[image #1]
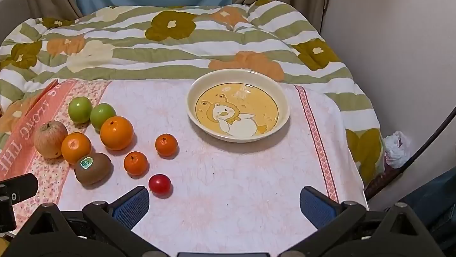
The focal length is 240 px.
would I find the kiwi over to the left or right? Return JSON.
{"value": "left"}

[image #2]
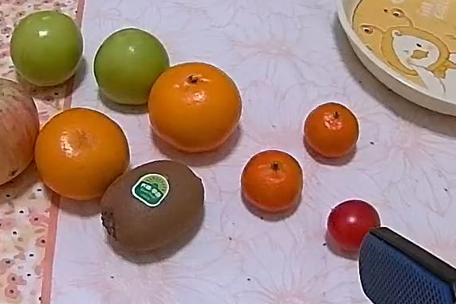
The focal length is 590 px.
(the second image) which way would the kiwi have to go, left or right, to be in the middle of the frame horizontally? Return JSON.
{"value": "right"}

